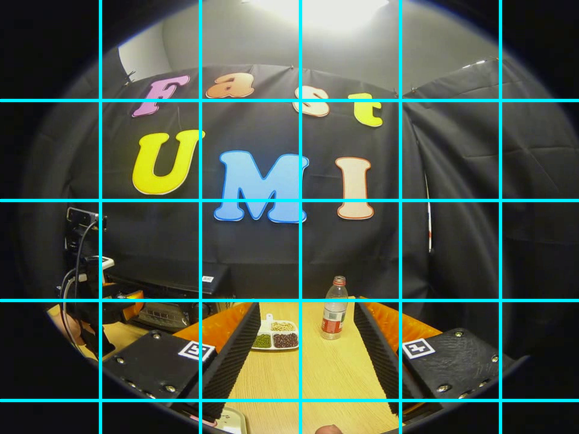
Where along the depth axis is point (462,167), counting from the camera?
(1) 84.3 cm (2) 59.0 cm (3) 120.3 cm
2
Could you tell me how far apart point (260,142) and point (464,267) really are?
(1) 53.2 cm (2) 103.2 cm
2
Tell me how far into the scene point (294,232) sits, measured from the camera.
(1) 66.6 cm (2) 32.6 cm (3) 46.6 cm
1
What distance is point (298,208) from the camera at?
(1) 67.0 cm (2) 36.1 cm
1
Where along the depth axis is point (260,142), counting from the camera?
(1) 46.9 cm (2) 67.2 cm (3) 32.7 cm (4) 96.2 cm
2
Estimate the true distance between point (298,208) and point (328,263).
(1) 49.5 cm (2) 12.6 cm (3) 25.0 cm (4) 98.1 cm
3
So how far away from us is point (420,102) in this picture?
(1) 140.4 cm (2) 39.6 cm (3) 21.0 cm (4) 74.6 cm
4
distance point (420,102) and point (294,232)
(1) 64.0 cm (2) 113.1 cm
2
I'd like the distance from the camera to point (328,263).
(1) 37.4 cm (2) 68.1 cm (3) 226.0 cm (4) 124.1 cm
2
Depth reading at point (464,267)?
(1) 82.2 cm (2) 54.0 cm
2
